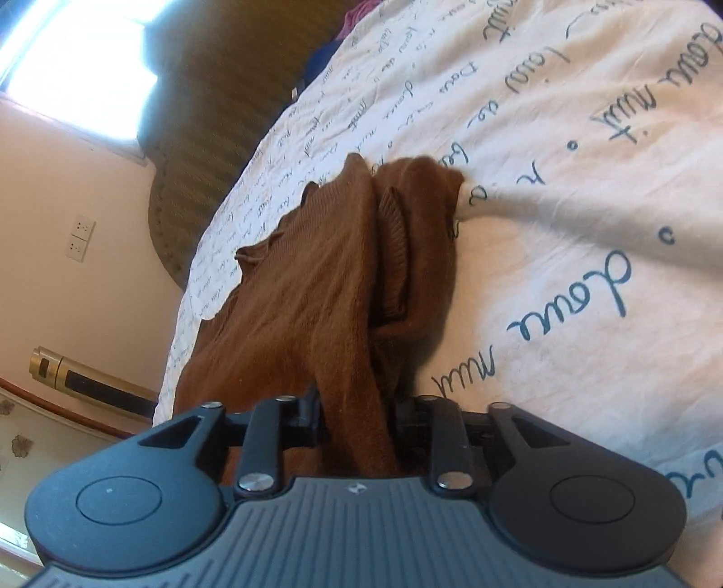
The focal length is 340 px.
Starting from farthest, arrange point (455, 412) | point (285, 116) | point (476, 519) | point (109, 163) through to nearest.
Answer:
point (109, 163) > point (285, 116) > point (455, 412) > point (476, 519)

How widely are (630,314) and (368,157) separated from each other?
243 millimetres

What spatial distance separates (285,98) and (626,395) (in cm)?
146.2

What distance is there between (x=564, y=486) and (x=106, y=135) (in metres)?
1.53

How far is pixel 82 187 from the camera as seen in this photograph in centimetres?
93.1

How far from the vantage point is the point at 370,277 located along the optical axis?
0.407 ft

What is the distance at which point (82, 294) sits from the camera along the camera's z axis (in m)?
0.99

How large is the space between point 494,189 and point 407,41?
0.968ft

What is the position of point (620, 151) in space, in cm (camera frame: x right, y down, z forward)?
(9.1, -5.3, 8.1)

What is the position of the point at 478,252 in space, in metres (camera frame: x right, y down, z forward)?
(0.050, -0.021, 0.131)

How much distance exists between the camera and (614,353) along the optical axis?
0.243 ft

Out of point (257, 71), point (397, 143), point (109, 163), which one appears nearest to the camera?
point (397, 143)

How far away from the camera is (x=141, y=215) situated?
1.07m

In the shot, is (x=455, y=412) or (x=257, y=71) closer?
(x=455, y=412)

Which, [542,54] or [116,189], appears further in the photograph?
[116,189]

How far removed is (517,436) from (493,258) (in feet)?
0.25

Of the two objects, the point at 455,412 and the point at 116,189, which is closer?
the point at 455,412

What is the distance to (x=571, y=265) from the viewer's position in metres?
0.09

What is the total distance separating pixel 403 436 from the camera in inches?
3.58

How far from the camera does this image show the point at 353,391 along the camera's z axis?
4.10 inches

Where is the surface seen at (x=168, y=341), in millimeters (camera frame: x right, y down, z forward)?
(-747, 151, 1184)

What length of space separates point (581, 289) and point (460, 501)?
0.247ft

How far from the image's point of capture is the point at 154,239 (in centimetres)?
109.6
